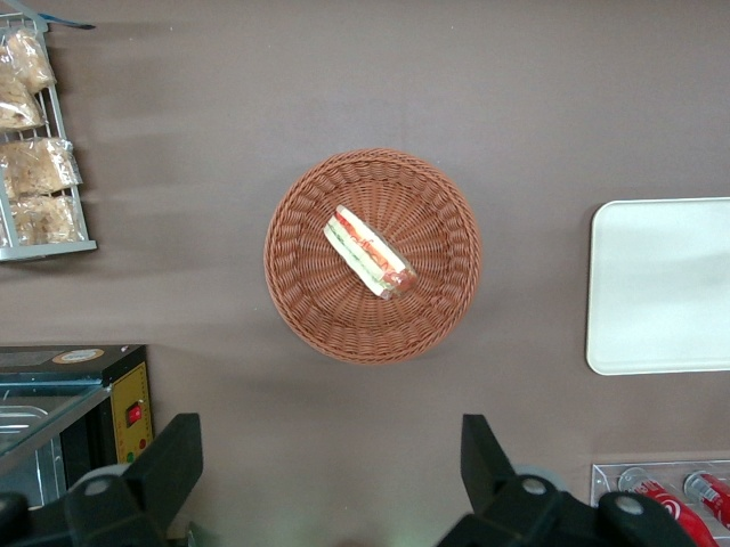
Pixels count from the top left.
Q1. If I'm looking through this camera, how far away is point (233, 178) (cm)? Answer in JSON.
A1. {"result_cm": 61.3}

Q2. Along the viewing direction, how far away is point (157, 39) (cm)? Answer in JSON.
A2. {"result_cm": 58.2}

Q3. Depth comparison between point (398, 472) and point (183, 468): which is farther? Answer in JSON.
A3. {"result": "point (398, 472)"}

